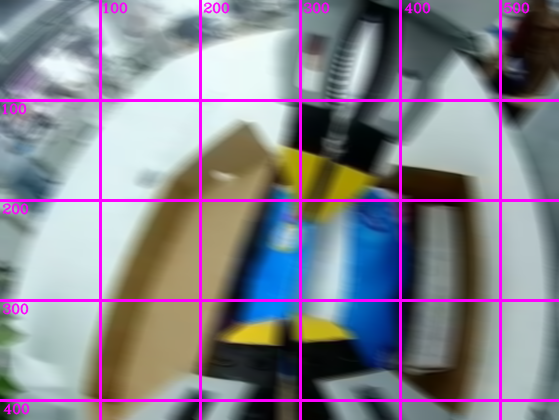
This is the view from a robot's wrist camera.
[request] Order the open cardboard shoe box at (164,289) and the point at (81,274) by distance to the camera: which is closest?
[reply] open cardboard shoe box at (164,289)
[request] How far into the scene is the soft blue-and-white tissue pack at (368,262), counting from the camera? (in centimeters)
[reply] 12.8
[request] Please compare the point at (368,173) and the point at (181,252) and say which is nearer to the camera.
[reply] point at (368,173)
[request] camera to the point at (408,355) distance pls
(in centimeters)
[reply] 11.9
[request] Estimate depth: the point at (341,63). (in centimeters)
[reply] 9.1
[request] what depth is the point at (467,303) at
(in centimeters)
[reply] 11.0
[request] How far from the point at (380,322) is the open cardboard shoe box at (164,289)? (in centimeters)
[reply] 19.7
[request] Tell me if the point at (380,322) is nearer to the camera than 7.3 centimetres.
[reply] No
